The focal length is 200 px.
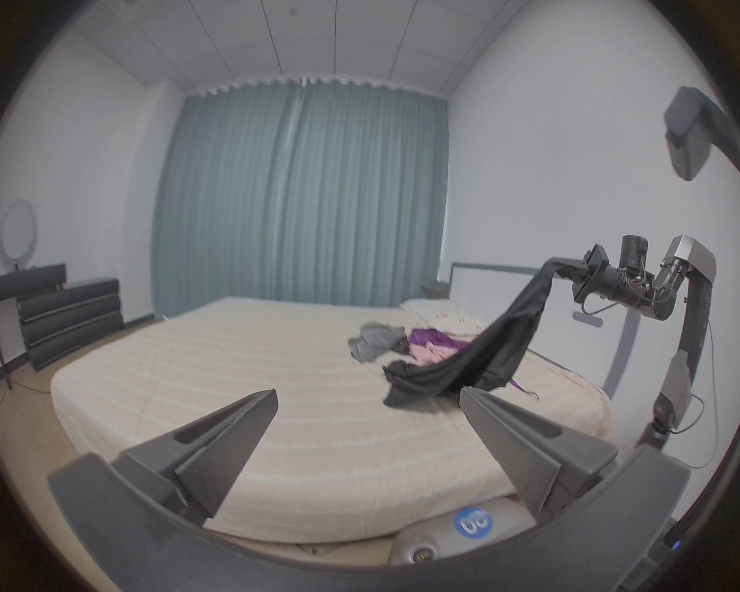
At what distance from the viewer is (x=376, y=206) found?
1.858 metres

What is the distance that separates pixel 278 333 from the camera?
913 mm

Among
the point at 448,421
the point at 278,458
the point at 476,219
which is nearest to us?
the point at 278,458

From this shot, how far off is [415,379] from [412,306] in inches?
43.01

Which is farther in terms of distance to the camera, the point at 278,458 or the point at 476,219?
the point at 476,219

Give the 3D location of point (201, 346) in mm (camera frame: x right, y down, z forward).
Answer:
(-681, 205, 648)

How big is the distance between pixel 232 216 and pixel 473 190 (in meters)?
2.252

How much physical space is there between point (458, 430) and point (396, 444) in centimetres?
16.6

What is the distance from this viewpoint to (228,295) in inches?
71.18

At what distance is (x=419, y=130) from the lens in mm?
1754

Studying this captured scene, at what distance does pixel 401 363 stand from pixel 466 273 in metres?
1.171

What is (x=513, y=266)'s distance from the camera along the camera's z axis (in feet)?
3.377

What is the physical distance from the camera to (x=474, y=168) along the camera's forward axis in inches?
55.48

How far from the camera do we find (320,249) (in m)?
1.863

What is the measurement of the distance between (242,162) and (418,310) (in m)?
2.219

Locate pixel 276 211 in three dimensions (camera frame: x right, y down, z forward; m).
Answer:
(-0.891, -0.817, 1.737)

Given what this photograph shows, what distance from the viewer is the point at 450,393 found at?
21.63 inches

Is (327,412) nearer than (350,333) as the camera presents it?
Yes

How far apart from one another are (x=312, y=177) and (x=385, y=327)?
5.474 feet

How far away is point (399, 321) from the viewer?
133.0 centimetres

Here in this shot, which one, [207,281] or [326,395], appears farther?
[207,281]

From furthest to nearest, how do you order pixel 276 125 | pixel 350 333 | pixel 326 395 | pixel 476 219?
pixel 276 125 > pixel 476 219 > pixel 350 333 > pixel 326 395

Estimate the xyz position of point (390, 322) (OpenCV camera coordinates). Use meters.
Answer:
(0.141, 0.171, 1.314)
